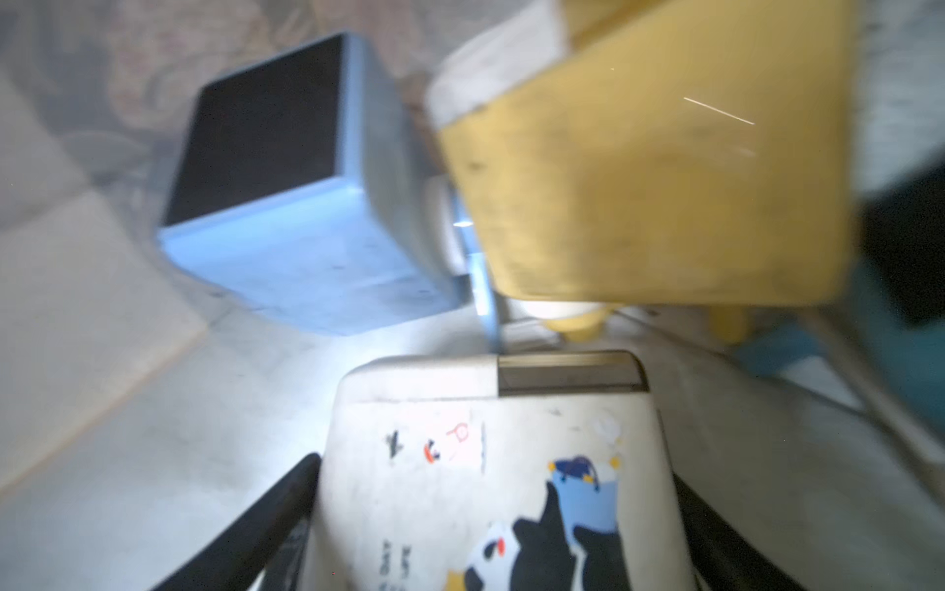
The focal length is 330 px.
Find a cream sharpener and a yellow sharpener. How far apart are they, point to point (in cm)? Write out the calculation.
Cream sharpener: at (485, 487), depth ≈ 6.4 cm
Yellow sharpener: at (653, 180), depth ≈ 6.6 cm
Gap across the image ≈ 6.5 cm
Depth gap = 6.6 - 6.4 = 0.2 cm
Distance = √(gap across the image² + depth gap²) = √(6.5² + 0.2²) = 6.5 cm
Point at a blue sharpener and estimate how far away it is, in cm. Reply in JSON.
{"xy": [305, 246], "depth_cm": 7.9}
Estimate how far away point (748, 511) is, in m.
0.089
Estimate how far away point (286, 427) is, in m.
0.124
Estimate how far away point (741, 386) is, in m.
0.103
